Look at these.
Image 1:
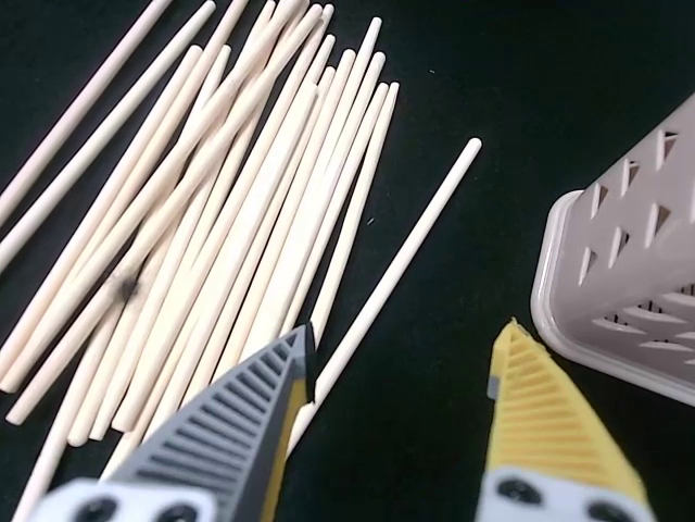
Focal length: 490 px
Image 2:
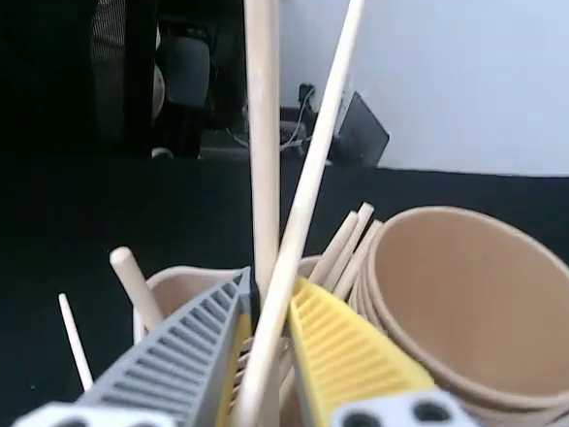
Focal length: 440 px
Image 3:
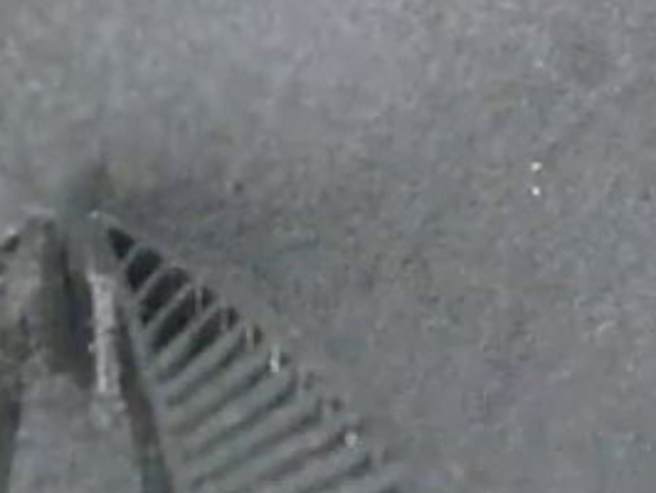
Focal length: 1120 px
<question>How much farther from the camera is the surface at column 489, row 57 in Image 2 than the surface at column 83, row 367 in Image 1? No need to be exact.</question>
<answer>72 cm</answer>
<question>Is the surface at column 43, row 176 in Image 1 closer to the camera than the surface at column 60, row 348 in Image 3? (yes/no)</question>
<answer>No</answer>
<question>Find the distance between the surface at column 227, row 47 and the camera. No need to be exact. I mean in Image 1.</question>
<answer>21 cm</answer>
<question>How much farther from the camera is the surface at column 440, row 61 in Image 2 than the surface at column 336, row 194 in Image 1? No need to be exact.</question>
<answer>82 cm</answer>
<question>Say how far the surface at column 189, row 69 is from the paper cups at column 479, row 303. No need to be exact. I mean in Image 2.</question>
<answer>67 cm</answer>
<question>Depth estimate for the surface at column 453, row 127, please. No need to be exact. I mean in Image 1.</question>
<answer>21 cm</answer>
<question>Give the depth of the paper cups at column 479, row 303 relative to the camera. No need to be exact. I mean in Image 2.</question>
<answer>19 cm</answer>
